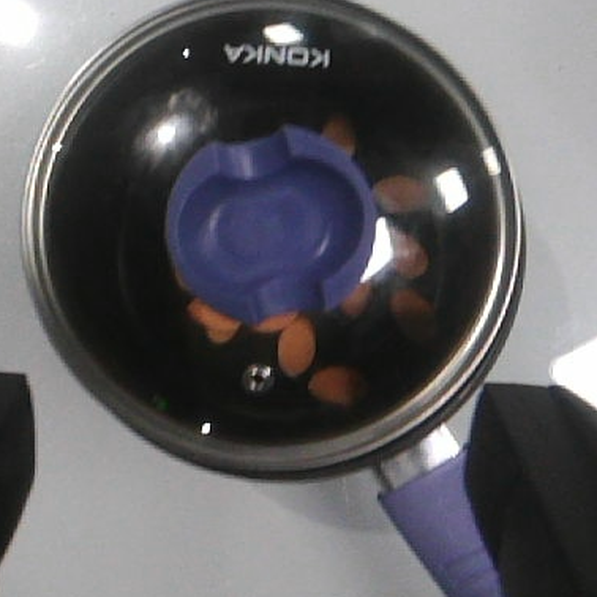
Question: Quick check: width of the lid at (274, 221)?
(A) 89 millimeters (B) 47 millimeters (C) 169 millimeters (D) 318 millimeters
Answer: (C) 169 millimeters

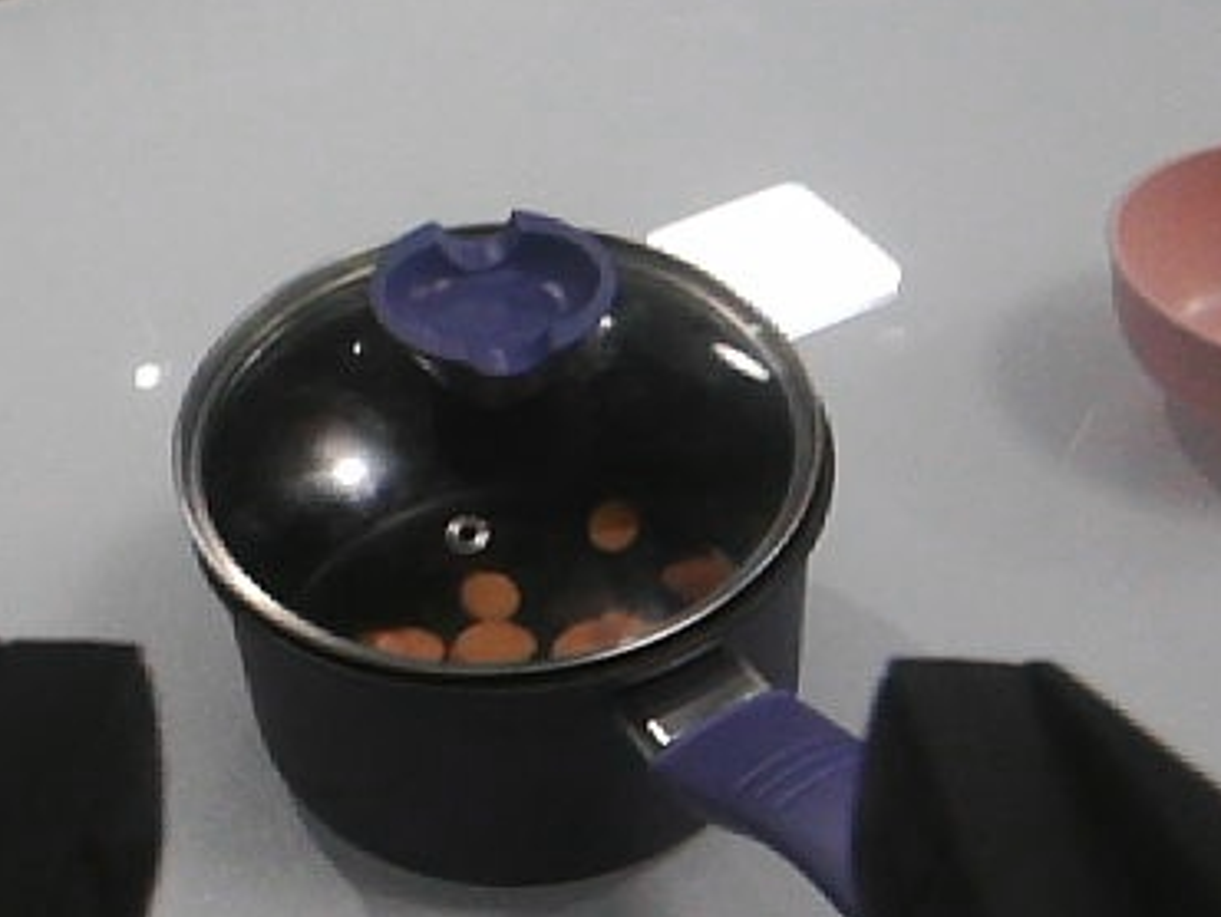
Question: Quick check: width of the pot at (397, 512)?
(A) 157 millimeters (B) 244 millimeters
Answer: (A) 157 millimeters

